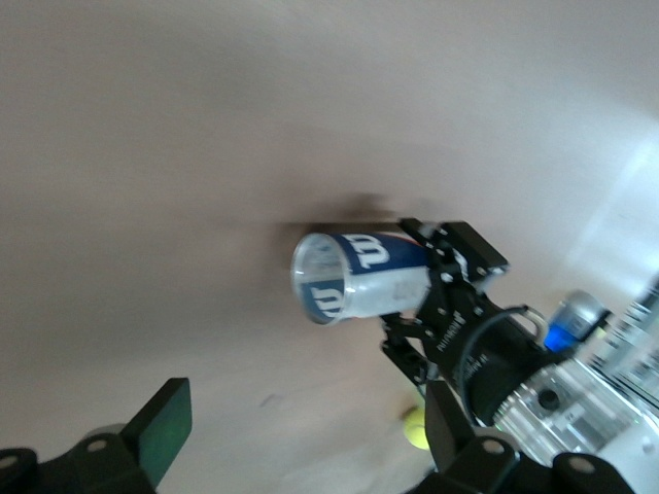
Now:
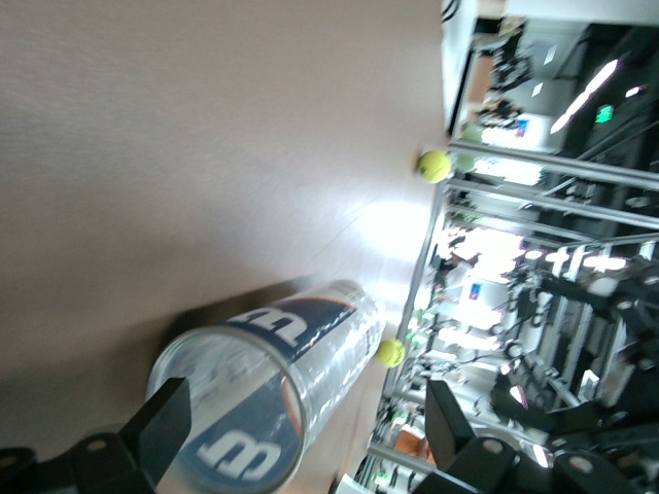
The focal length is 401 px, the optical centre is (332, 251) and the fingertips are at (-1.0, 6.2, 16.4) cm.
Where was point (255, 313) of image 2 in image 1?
[362, 238]
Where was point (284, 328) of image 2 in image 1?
[367, 255]
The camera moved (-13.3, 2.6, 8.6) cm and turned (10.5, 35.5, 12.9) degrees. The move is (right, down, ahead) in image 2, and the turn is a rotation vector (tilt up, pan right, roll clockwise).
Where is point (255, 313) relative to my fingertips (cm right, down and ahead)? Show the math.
In image 1: (362, 238)
Lens distortion: small
Without the rotation = (362, 238) rotated by (-10.5, -35.5, -12.9) degrees = (94, 343)
Shift in x = 94 - 255 = -161 px
Pixels from centre = 94 - 332 = -238 px
Depth = (focal length × move right - pixels from centre × move ahead) / shift = (401 × (-13.3) - (-238) × 8.6) / (-161) = (-5333.3 - (-2046.8)) / (-161) = -3286.5 / (-161) = 20.4 cm
Right of the camera = (x - centre x) × depth / focal length = (255 - 332) × 20.4 / 401 = -3.9 cm
Down from the camera = (y - centre y) × depth / focal length = (313 - 251) × 20.4 / 401 = 3.2 cm
Offset = (right, down, depth) - fingertips = (-3.9, 3.2, 20.4) - (-1.0, 6.2, 16.4) = (-2.9, -3.0, 4.0) cm
If I closed now, would that point be between the fingertips? no
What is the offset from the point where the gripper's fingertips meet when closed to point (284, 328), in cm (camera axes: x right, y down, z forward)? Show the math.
In image 1: (367, 255)
Lens distortion: small
Without the rotation = (367, 255) rotated by (-10.5, -35.5, -12.9) degrees = (105, 361)
Shift in x = 105 - 284 = -179 px
Pixels from centre = 105 - 332 = -227 px
Depth = (focal length × move right - pixels from centre × move ahead) / shift = (401 × (-13.3) - (-227) × 8.6) / (-179) = (-5333.3 - (-1952.2)) / (-179) = -3381.1 / (-179) = 18.9 cm
Right of the camera = (x - centre x) × depth / focal length = (284 - 332) × 18.9 / 401 = -2.3 cm
Down from the camera = (y - centre y) × depth / focal length = (328 - 251) × 18.9 / 401 = 3.6 cm
Offset = (right, down, depth) - fingertips = (-2.3, 3.6, 18.9) - (-1.0, 6.2, 16.4) = (-1.3, -2.6, 2.5) cm
If I closed now, would that point be between the fingertips? no
